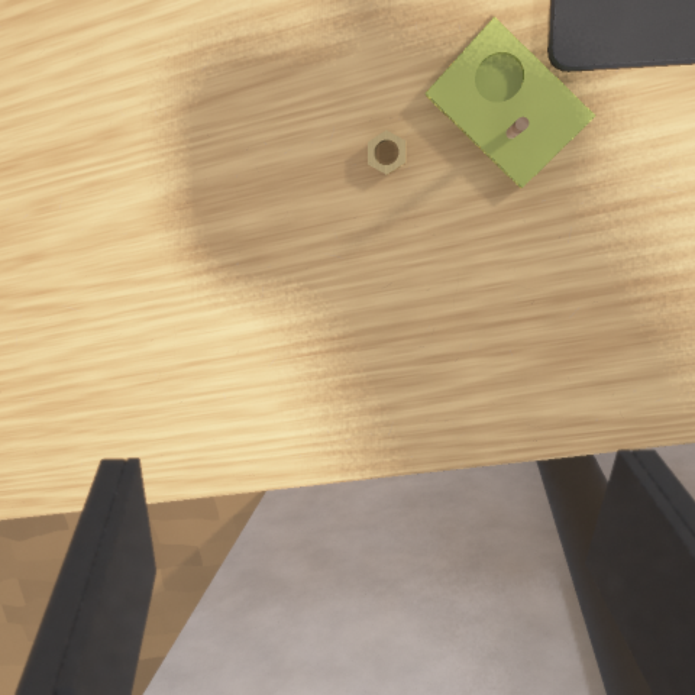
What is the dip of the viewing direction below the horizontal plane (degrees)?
74

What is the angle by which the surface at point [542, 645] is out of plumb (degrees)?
0

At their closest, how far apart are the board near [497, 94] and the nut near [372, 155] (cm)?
2.2

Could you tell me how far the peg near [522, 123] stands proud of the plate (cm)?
5.3

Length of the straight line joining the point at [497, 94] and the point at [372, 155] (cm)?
6.7

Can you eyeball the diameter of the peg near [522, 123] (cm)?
0.5

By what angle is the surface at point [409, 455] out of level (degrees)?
0

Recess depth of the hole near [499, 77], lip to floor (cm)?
0.6

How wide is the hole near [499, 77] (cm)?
2.3

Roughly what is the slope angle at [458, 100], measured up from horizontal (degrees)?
0

